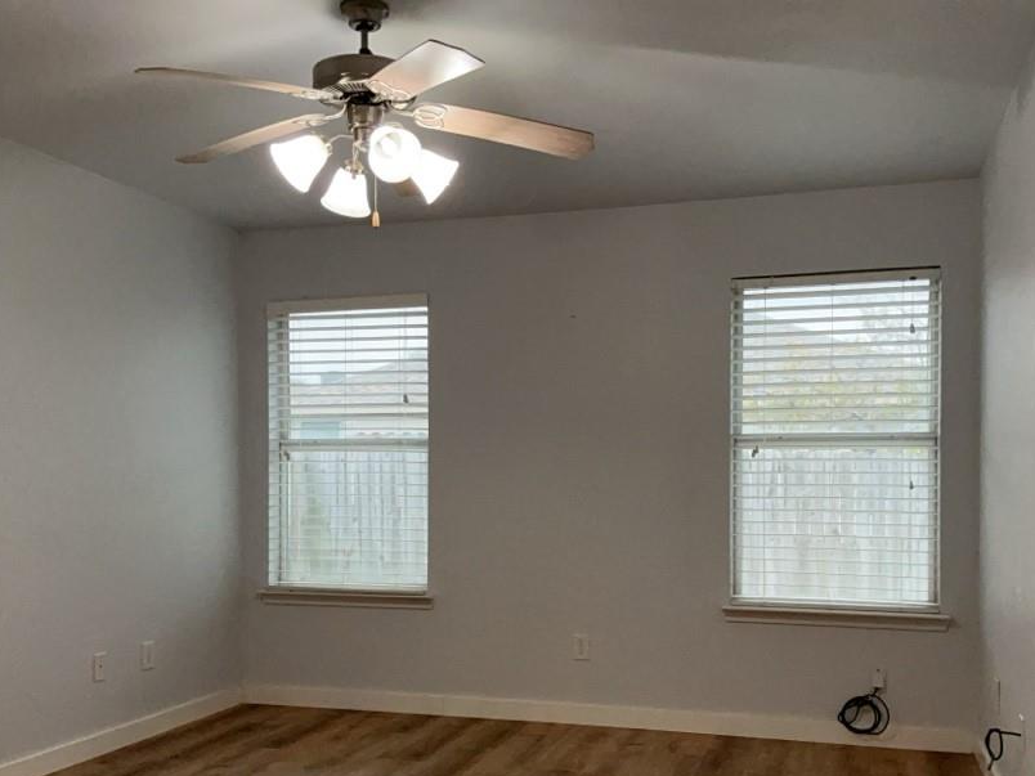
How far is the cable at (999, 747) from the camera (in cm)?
315.6
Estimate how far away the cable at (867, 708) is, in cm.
441.7
